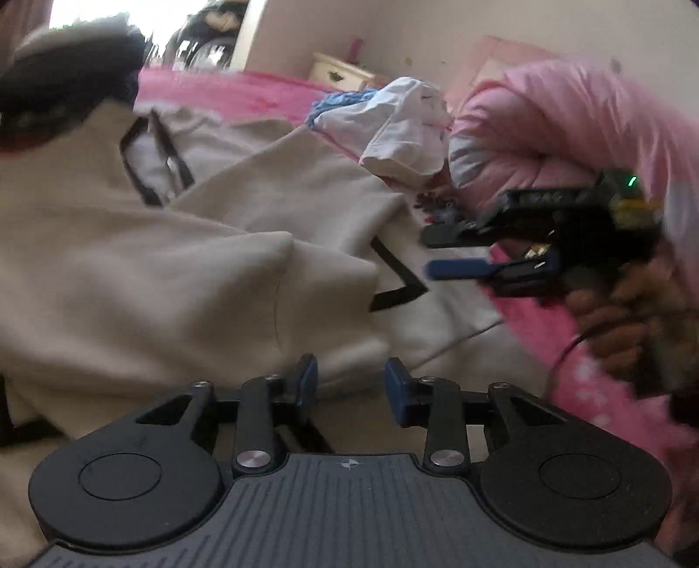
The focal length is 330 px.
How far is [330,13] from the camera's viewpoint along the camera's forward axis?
1364mm

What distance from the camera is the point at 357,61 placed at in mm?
1449

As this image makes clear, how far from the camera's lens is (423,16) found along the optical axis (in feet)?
4.300

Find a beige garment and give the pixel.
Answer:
[184,280]

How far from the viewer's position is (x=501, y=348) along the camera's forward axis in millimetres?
264

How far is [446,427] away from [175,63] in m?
2.451

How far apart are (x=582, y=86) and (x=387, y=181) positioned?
1.093 feet

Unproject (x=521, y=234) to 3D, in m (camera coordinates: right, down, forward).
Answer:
(0.123, -0.040, 0.212)

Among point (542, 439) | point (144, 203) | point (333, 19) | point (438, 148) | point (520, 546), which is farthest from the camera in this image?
point (333, 19)

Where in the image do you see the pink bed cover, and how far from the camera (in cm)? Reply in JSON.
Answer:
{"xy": [539, 329], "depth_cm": 32.8}

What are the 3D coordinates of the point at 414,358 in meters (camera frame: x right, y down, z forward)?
(0.044, 0.048, 0.223)

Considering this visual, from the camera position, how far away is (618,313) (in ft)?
0.562

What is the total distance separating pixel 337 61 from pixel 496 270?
1647mm

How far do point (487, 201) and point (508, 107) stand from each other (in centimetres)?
14.7

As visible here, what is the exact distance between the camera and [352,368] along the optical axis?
0.561 feet

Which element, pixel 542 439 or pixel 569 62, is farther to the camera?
pixel 569 62

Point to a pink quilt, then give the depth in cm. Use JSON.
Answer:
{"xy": [569, 130], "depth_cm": 33.0}

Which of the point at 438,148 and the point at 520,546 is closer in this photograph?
the point at 520,546

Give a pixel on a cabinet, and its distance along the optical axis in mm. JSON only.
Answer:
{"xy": [340, 74], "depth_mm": 1405}

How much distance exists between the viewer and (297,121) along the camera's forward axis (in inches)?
23.12

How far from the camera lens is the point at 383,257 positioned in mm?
299

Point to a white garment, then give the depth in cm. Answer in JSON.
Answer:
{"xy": [406, 126], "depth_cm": 52.8}
